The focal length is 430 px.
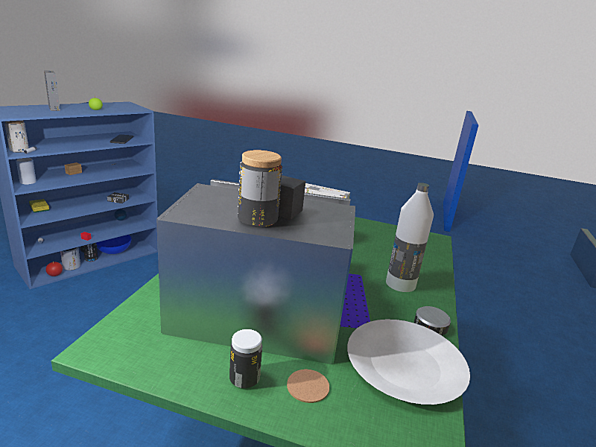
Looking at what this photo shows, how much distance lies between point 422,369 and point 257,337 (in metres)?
0.380

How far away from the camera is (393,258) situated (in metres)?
1.220

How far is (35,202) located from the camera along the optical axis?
7.007ft

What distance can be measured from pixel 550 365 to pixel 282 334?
1.608m

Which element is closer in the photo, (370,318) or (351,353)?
(351,353)

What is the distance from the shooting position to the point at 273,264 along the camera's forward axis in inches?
33.62

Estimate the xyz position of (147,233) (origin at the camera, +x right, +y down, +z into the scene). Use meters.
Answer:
(-0.892, 0.060, 2.553)

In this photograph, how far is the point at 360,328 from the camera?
1019 mm

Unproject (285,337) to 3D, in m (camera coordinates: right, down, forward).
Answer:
(-0.026, 0.244, 0.921)

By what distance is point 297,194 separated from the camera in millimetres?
913

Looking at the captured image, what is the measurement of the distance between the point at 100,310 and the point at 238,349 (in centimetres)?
142.8

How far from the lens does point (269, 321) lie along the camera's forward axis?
0.911 meters

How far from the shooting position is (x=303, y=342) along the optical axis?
3.017 ft

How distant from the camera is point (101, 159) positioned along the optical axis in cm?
235.6

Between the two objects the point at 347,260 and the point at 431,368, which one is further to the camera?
the point at 431,368

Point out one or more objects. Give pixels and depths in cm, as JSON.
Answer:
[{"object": "bottle", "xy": [410, 241], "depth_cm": 116.8}, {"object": "can", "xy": [433, 319], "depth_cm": 106.4}, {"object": "plate", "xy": [408, 361], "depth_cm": 96.0}, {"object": "coaster", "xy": [308, 386], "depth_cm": 86.4}]

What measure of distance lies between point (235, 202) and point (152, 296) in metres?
0.349

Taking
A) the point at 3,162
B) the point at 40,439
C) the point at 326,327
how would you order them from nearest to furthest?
the point at 326,327 → the point at 40,439 → the point at 3,162
